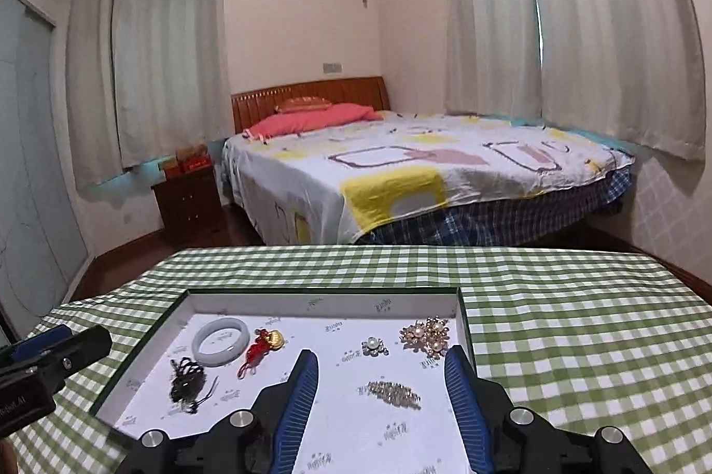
[request] Find the larger gold-and-pearl brooch and give the pixel.
[reply] [430, 338]
[request] What's the distance from my viewpoint to the small pearl brooch, in mm? A rough figure will do. Tell me briefly.
[reply] About 287mm.
